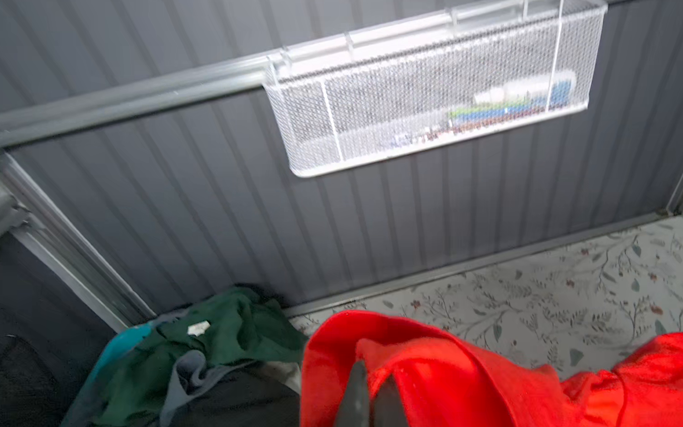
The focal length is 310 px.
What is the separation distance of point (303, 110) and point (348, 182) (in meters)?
0.223

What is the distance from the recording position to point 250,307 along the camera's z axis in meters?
0.571

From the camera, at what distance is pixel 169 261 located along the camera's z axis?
2.053 ft

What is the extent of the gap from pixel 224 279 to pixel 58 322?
0.821 ft

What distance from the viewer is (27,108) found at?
0.453 metres

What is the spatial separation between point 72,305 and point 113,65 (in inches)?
15.54

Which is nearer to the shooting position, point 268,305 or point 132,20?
point 132,20

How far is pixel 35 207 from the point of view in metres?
0.518

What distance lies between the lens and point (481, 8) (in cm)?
38.7

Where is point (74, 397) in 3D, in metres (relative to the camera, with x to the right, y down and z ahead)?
(-0.430, 0.279, 0.552)

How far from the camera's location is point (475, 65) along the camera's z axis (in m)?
0.335

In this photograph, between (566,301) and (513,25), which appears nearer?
(513,25)

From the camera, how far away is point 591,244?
1.990 ft

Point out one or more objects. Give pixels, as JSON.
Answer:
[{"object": "red shirt", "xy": [642, 403]}]

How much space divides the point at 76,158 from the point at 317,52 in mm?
393

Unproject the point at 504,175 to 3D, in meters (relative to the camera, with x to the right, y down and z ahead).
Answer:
(0.316, -0.069, 0.566)

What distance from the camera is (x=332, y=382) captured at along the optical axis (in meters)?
0.108

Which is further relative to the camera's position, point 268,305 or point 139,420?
point 268,305
